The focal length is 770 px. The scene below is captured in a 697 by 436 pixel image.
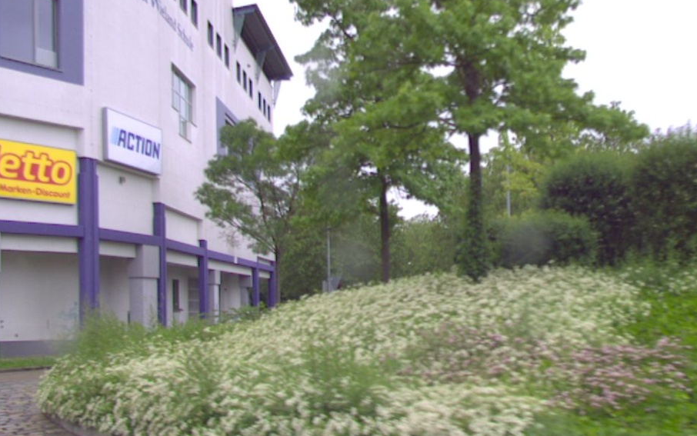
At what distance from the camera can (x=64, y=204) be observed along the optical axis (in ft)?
92.8

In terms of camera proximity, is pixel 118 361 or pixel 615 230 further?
pixel 615 230

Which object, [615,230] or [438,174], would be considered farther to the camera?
[438,174]

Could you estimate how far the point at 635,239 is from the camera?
935 centimetres

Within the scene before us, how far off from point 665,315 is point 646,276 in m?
1.56

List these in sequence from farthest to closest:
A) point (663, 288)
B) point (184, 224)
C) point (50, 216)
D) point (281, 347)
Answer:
1. point (184, 224)
2. point (50, 216)
3. point (663, 288)
4. point (281, 347)

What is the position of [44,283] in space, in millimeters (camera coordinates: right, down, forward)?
(-11143, 2410, 29363)

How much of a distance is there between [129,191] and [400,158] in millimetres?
20401

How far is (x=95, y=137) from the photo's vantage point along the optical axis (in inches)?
1148

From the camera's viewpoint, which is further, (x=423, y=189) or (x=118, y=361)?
(x=423, y=189)

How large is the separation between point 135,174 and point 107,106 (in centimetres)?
338

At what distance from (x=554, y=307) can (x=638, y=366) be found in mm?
1639

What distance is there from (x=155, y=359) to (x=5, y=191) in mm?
22023

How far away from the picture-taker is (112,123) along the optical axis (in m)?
29.8

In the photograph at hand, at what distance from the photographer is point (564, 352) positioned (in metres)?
5.79

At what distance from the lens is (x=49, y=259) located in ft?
97.2

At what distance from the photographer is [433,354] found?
19.8 ft

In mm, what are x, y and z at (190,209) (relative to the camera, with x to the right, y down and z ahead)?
(-7673, -334, 38814)

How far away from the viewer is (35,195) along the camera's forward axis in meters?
27.5

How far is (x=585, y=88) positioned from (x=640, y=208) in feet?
10.9

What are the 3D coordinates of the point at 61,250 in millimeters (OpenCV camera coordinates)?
(-10877, 1266, 30395)

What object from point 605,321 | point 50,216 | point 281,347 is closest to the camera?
point 605,321

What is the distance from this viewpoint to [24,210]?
27.2 metres
